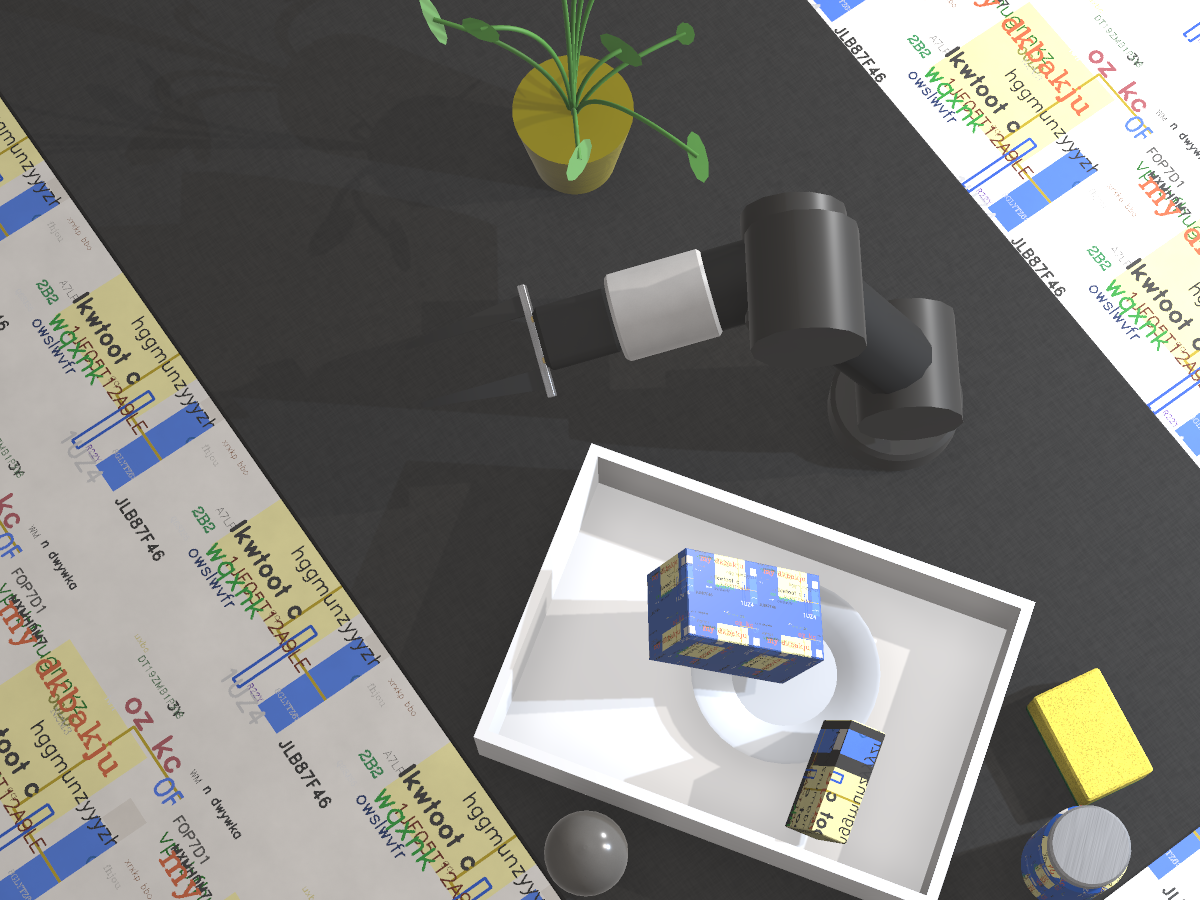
Question: how far away is the ball at column 586, row 853 from the jar at column 1076, row 854
Report lengths in m.
Answer: approximately 0.4 metres

Question: In this picture, how far from the camera is the ball at column 586, row 853? Report lengths in m.
Answer: approximately 1.7 metres

Question: Let me know the depth of the box at column 734, row 616. Report lengths in m.
Answer: approximately 1.8 metres

Question: I'd like the distance from the camera to the surface at column 191, row 201. Report lengths in m.
Answer: approximately 2.0 metres

Question: Tell me the distance from the viewpoint to the surface at column 1007, row 617. Report lengths in m.
Answer: approximately 1.8 metres

Question: Check whether the jar at column 1076, row 854 lies at a greater depth than the surface at column 516, row 65. Return a boolean.
Answer: false

Question: Camera distance of the surface at column 504, row 343? Report lengths in m.
Answer: approximately 2.0 metres

